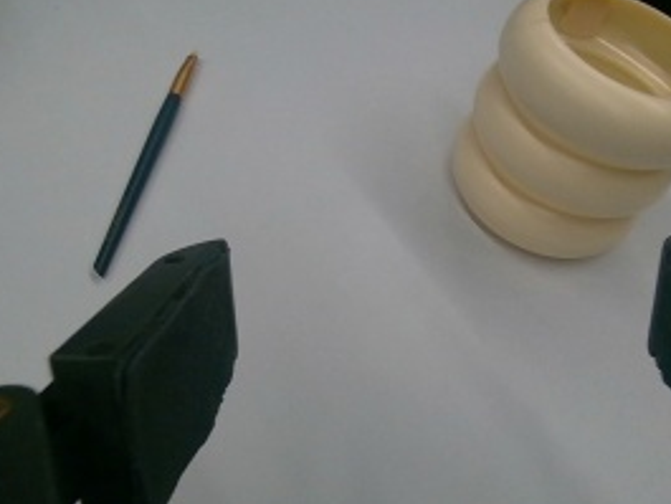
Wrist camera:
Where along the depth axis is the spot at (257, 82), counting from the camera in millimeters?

312 millimetres

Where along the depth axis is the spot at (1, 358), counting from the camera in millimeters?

206 millimetres

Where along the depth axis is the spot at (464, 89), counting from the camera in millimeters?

341 millimetres

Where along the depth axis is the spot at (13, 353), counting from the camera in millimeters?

207 millimetres

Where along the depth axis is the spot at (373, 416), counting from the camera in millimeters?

211 millimetres

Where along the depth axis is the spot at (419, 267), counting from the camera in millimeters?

254 millimetres

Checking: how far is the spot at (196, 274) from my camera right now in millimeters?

88 millimetres

